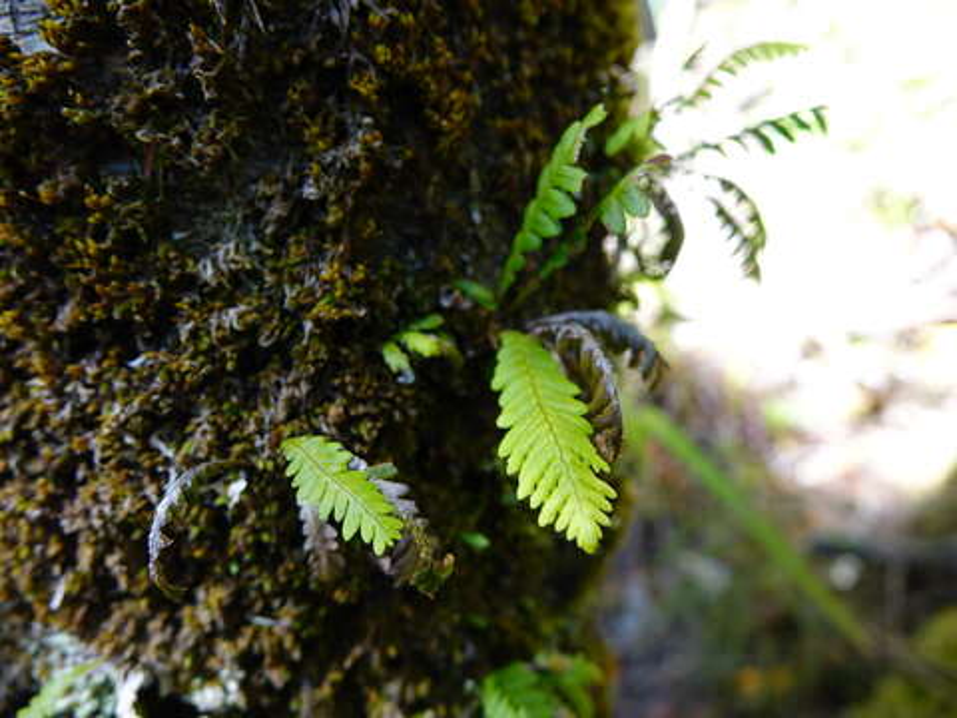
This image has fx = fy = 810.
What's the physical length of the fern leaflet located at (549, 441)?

45 mm

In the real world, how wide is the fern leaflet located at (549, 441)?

18 mm

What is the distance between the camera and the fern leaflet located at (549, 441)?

154 mm

